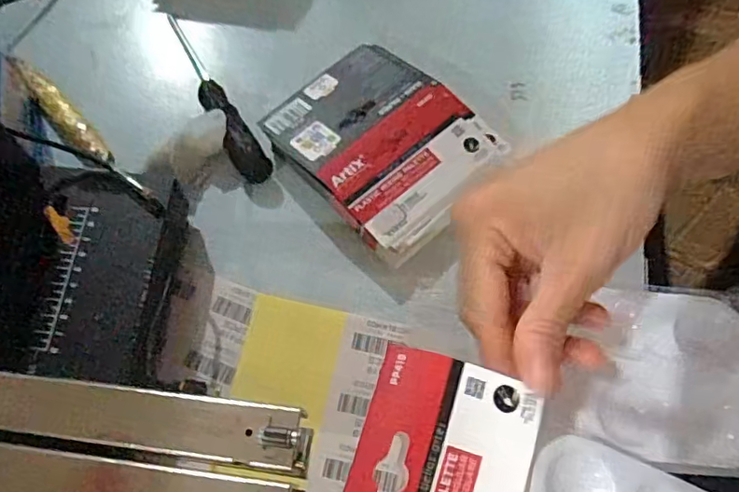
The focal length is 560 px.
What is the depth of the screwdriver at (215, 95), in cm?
40.7
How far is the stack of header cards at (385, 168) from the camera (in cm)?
38.0
